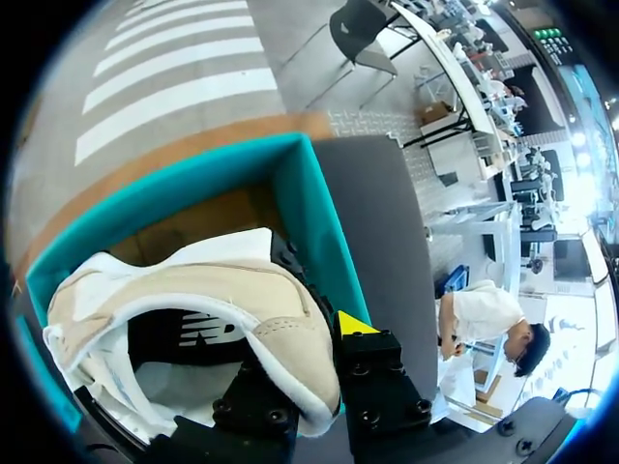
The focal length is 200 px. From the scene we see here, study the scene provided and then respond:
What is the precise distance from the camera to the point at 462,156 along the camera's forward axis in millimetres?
1428

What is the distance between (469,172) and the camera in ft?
4.759

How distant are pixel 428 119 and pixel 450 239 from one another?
125.7cm

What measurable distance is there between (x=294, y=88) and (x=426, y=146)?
4.292 ft

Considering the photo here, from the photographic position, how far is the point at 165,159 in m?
0.766

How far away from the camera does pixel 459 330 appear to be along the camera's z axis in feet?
2.554

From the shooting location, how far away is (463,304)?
759 millimetres

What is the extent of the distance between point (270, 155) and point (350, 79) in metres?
1.711

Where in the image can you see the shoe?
(185, 291)

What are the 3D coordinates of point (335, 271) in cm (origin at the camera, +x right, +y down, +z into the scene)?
(1.2, 3.3, 19.8)

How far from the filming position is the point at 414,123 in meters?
1.656

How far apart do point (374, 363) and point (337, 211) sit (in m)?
0.285

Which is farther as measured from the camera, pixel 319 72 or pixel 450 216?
pixel 450 216

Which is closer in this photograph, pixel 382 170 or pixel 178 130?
pixel 382 170

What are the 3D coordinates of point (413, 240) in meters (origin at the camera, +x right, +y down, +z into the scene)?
(0.203, 0.005, 0.428)

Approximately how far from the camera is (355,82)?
1.336 m

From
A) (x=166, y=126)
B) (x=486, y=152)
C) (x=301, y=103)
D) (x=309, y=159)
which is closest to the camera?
(x=309, y=159)

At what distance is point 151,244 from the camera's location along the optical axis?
0.655 feet

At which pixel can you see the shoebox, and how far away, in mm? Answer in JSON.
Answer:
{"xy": [194, 185], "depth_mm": 159}
